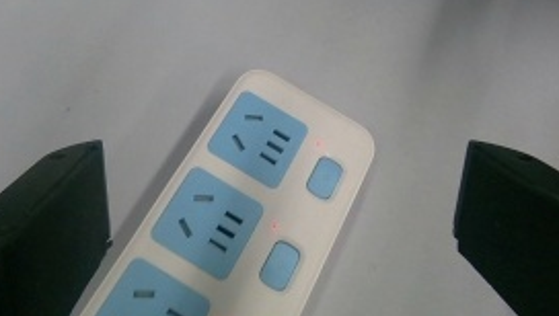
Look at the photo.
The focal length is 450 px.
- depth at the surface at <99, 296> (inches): 6.3
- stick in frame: 0
